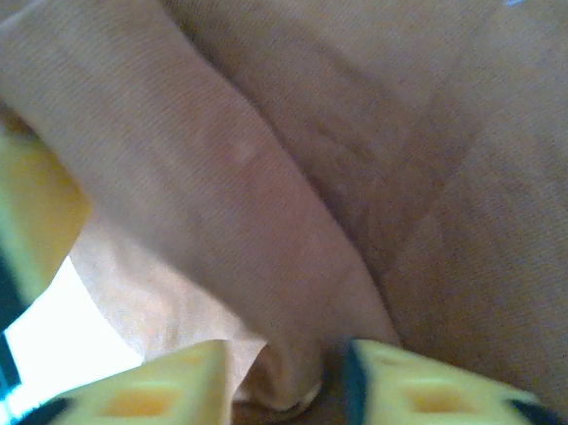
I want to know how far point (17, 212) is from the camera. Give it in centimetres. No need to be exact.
~8 centimetres
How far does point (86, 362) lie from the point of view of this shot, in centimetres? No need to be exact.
~22 centimetres
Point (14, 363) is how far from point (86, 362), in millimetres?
~125 millimetres
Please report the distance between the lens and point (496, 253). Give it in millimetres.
~87 millimetres
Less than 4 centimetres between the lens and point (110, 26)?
No
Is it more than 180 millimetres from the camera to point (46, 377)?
Yes
